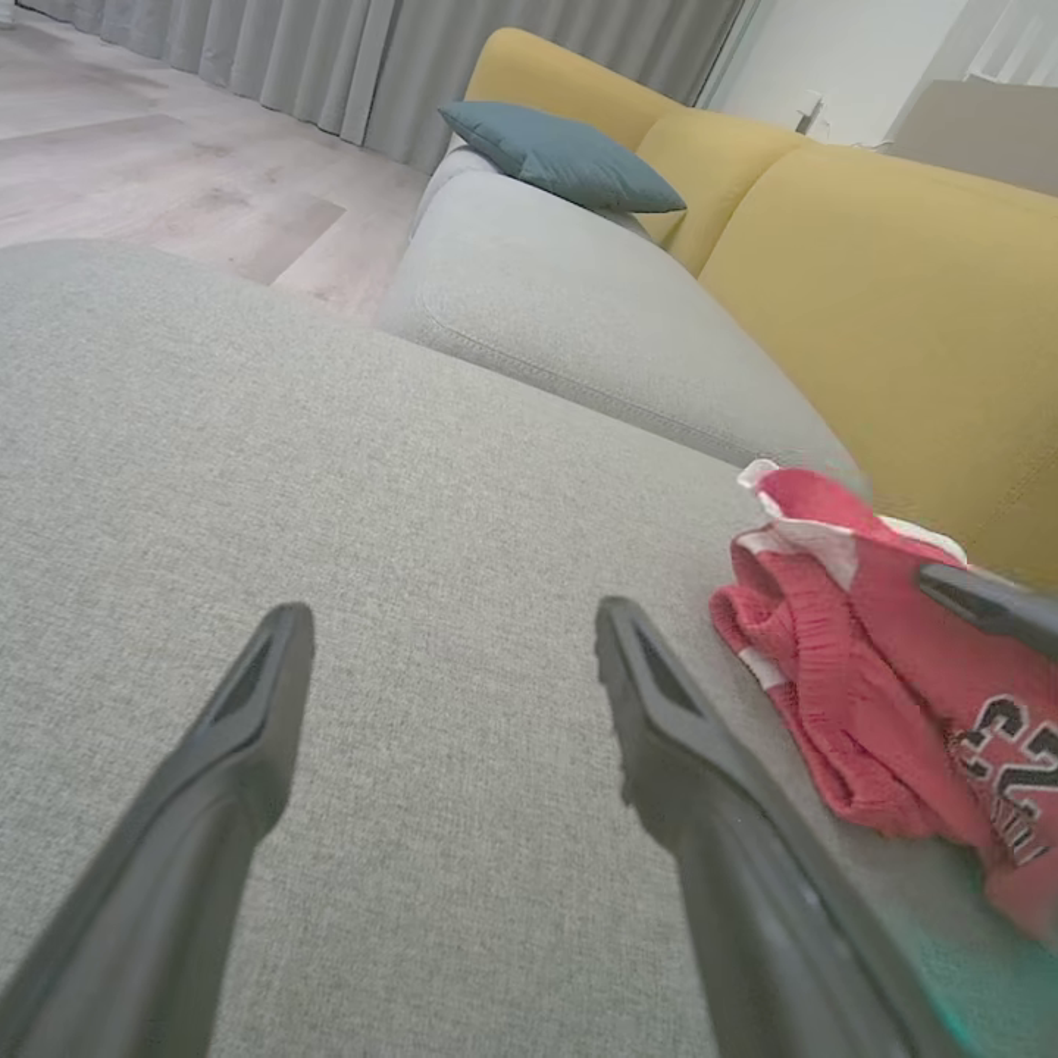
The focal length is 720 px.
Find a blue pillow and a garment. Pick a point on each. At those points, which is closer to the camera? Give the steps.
Blue pillow: at (544, 149), depth ≈ 159.7 cm
Garment: at (969, 751), depth ≈ 23.9 cm
Comparison: 23.9 < 159.7
Closer: garment
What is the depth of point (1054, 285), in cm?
69.4
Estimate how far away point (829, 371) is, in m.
1.003
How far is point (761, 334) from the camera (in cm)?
123.0
